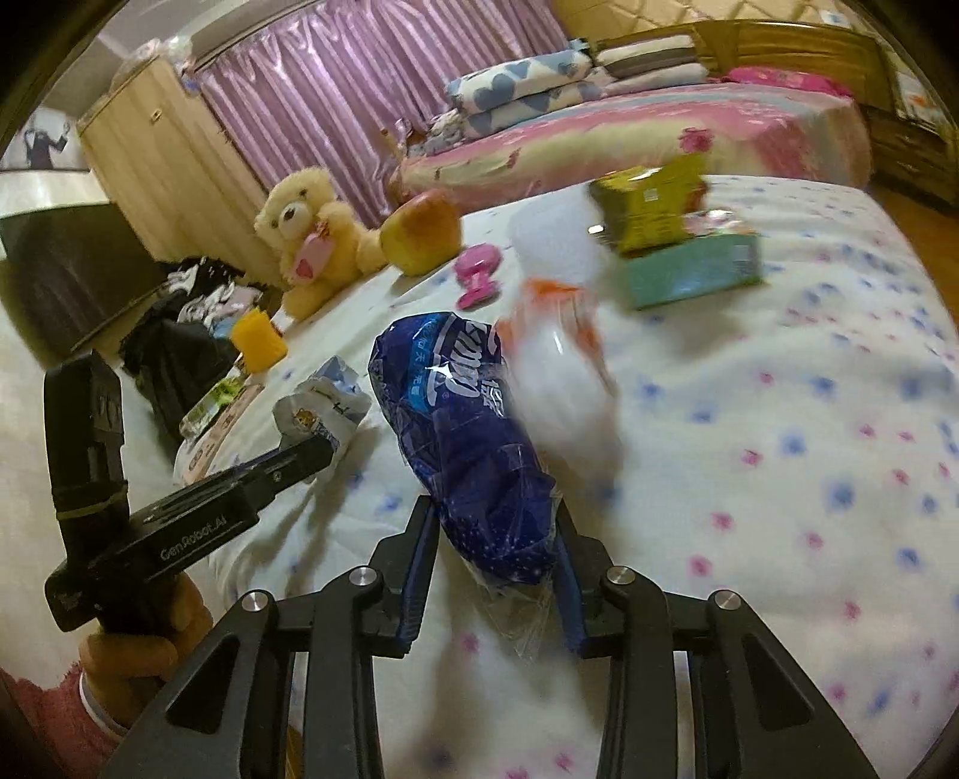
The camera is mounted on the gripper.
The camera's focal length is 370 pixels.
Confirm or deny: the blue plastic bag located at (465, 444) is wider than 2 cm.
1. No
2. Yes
2.

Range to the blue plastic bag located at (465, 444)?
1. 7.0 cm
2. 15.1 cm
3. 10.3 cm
3.

